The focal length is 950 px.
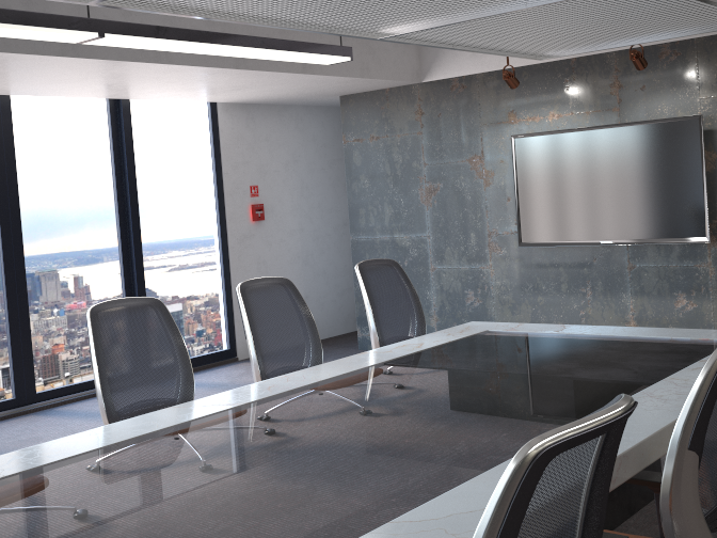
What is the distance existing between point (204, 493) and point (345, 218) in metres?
8.08

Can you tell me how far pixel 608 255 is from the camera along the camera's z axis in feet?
25.4

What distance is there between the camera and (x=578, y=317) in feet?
26.1

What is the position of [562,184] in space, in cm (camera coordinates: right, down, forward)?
(168, -70, 777)

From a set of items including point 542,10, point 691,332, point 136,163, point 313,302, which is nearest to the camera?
point 542,10

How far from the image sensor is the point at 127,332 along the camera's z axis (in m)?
4.27

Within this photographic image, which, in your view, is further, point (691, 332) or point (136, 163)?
point (136, 163)

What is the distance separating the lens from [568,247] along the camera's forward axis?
795 cm

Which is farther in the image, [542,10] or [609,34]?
[609,34]

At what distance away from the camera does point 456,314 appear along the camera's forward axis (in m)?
8.74

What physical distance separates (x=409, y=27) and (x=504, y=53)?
3.99 ft

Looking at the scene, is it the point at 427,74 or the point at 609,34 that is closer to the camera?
the point at 609,34

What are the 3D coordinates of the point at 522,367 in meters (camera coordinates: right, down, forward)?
(0.72, 0.43, 4.20)

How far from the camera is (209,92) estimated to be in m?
8.18

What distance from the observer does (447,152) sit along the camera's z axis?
860 centimetres

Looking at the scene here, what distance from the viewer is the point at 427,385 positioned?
397 cm

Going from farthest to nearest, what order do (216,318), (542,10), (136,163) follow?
(216,318), (136,163), (542,10)

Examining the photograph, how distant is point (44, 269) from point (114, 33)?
3.57 metres

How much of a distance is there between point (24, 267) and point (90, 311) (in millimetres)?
3810

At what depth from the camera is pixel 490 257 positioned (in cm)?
844

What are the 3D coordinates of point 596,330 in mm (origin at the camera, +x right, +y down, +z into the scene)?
(1259, 323, 5030)

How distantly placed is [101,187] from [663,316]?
4851 mm

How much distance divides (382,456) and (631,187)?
504 cm
